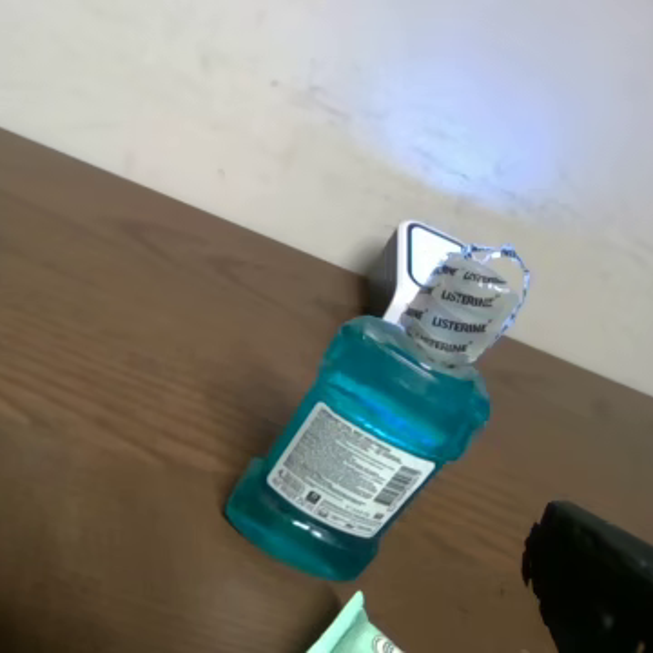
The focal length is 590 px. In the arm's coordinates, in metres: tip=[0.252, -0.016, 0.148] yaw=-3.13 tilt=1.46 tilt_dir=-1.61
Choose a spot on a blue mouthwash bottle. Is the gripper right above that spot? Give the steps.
Blue mouthwash bottle: pixel (372, 445)
Spot straight below the gripper: below the image
Gap right in the image ≈ 0.090 m
Gap up in the image ≈ 0.121 m
Image right, in the arm's axes = (cos(yaw), sin(yaw)) = (cos(-3.13), sin(-3.13)) = (-1.000, -0.012)
Image up, in the arm's axes = (-sin(yaw), cos(yaw)) = (0.012, -1.000)
Move = gap right * image right + gap up * image up = 0.090 * (-1.000, -0.012) + 0.121 * (0.012, -1.000) = (-0.089, -0.122) m
New position = tip + move = (0.252, -0.016) + (-0.089, -0.122) = (0.163, -0.138) m
Distance to move = sqrt((-0.089)^2 + (-0.122)^2) = 0.151 m
Lined up (within 0.02 m)? 0.151 >= 0.02, so no
